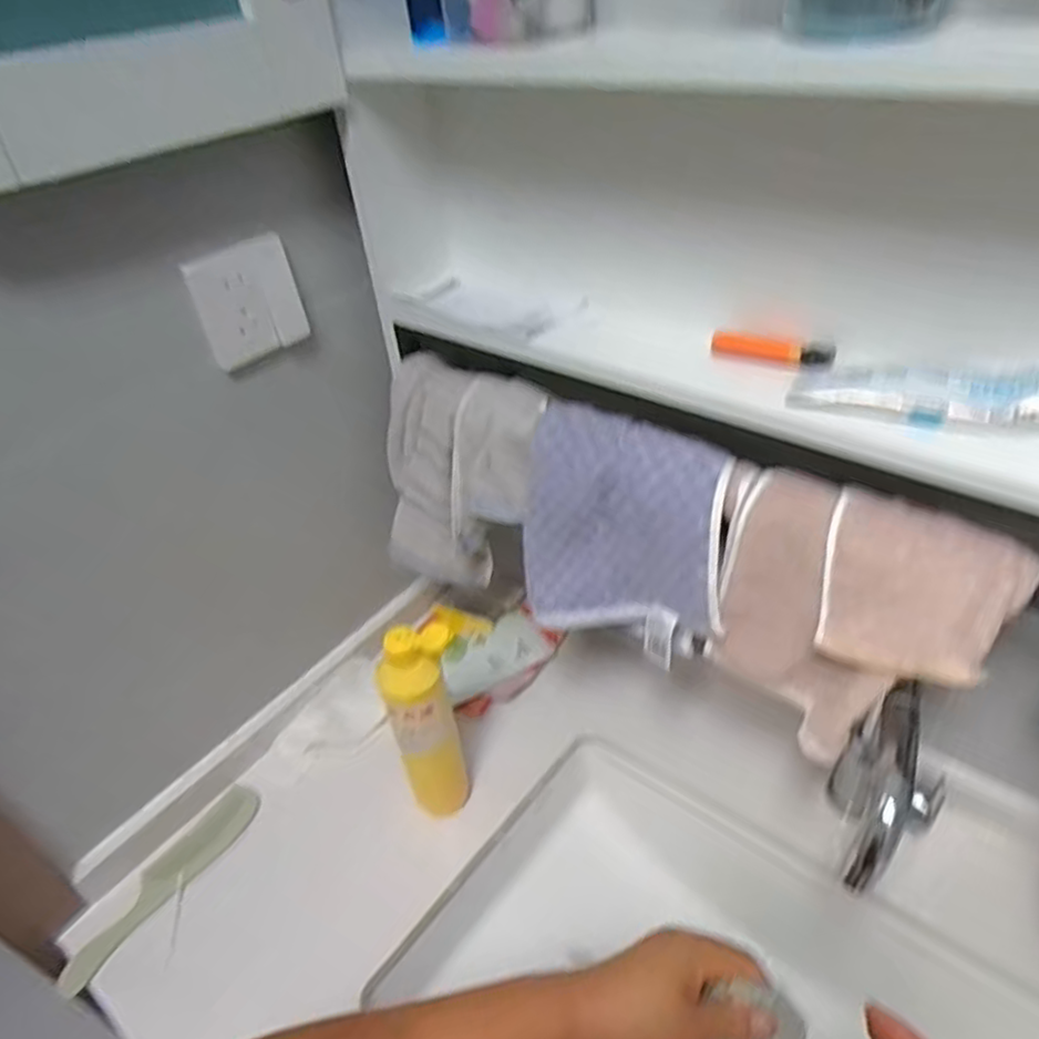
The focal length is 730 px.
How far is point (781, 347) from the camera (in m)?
0.505
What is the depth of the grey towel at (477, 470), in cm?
70.3
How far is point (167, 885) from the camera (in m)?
0.682
